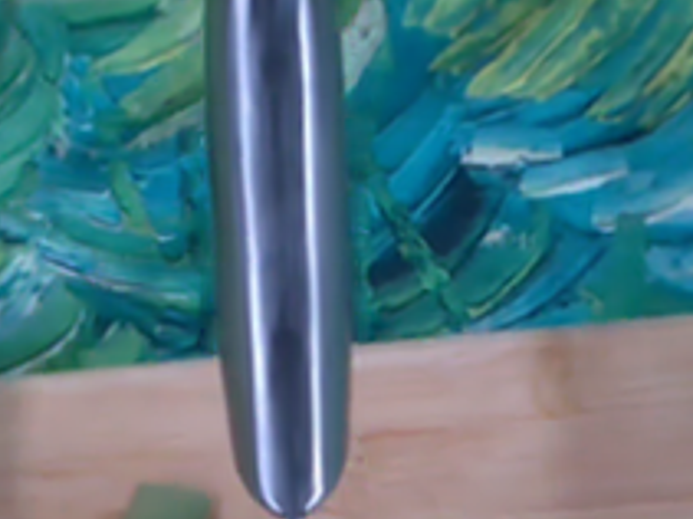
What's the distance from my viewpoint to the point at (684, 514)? The camera is 0.310 metres from the point at (684, 514).
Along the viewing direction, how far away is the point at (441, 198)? The depth is 0.339 metres.
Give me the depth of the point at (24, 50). Estimated at 0.337 metres.
